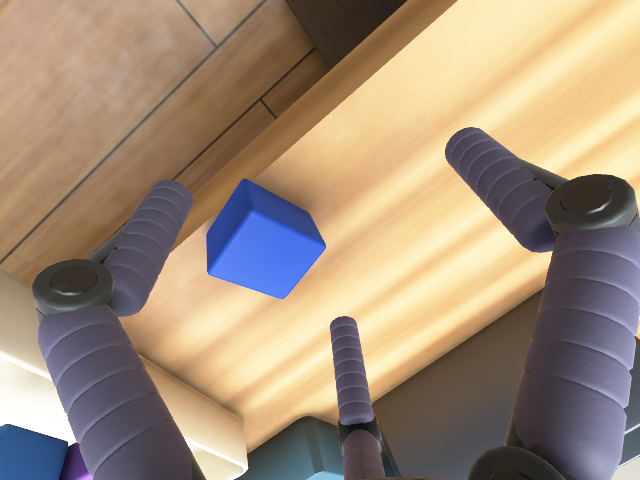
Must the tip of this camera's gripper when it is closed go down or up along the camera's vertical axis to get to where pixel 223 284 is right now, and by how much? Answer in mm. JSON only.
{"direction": "down", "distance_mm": 25}

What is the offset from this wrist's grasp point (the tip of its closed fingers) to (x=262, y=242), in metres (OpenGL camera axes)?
(-0.025, -0.003, 0.004)

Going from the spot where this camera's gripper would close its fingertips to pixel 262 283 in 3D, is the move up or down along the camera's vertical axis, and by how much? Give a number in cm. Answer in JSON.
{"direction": "down", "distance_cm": 2.0}

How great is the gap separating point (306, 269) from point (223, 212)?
0.044 m

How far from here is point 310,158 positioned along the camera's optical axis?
144mm

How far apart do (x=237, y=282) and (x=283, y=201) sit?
1.62 inches

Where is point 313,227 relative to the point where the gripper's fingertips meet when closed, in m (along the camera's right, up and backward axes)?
(-0.006, 0.004, -0.015)

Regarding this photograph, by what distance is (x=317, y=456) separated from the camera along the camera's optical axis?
0.247m

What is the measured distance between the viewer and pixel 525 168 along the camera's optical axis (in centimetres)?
8.0

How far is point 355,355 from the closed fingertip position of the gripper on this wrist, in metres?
0.057

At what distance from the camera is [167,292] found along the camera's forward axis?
0.535ft

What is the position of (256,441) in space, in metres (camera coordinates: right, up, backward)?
(-0.054, -0.171, -0.276)

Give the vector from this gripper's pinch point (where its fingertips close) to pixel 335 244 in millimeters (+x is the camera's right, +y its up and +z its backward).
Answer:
(6, -4, -47)

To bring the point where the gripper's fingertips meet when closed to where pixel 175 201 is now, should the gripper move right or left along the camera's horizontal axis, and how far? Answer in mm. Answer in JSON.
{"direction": "left", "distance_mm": 48}

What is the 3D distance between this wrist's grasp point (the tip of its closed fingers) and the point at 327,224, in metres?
0.038

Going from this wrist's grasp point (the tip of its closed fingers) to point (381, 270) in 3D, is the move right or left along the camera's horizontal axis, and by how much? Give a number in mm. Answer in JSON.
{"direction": "right", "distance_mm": 35}

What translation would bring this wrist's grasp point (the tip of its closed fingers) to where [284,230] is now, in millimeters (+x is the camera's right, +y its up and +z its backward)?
(-17, 2, 4)

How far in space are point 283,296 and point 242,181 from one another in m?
0.053

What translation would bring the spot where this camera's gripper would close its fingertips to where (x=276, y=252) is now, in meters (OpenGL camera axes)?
(-0.020, -0.007, -0.001)

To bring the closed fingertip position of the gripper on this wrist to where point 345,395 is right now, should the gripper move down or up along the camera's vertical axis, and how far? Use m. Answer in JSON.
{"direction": "down", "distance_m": 0.066}
